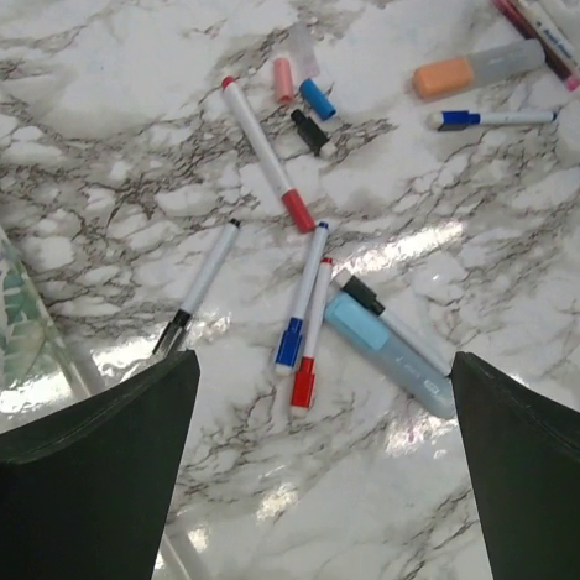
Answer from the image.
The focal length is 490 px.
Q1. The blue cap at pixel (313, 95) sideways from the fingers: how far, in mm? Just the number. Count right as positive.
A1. -17

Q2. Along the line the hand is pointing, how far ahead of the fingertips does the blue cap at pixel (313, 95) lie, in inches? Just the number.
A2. 10.2

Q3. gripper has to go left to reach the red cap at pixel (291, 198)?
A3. yes

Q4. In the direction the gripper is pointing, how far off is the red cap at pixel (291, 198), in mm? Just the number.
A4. 192

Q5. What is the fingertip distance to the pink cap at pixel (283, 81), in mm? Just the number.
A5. 271

